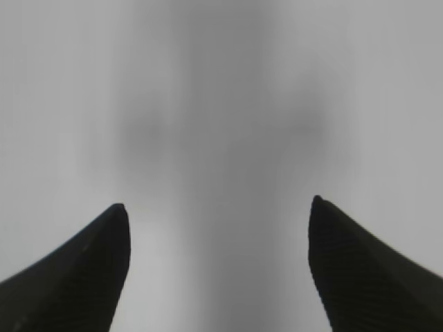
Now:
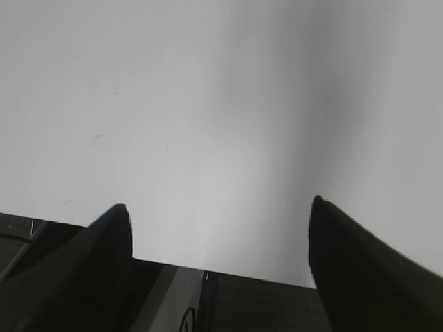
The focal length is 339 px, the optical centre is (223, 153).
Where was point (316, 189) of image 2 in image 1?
out of view
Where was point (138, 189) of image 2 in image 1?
out of view
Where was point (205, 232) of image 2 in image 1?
out of view
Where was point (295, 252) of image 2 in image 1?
out of view
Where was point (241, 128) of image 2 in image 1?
out of view
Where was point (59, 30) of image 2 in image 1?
out of view
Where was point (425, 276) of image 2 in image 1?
on the gripper
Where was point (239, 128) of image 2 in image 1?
out of view
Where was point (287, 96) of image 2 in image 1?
out of view
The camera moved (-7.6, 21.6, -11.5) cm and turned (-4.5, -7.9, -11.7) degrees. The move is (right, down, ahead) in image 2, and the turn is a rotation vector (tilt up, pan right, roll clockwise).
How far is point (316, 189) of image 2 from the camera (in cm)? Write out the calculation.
Match in image 1: out of view, so can't triangulate
Depth by eye: about 33.6 cm
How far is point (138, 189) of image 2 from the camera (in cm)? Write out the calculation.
Match in image 1: out of view, so can't triangulate
Depth by eye: about 34.7 cm
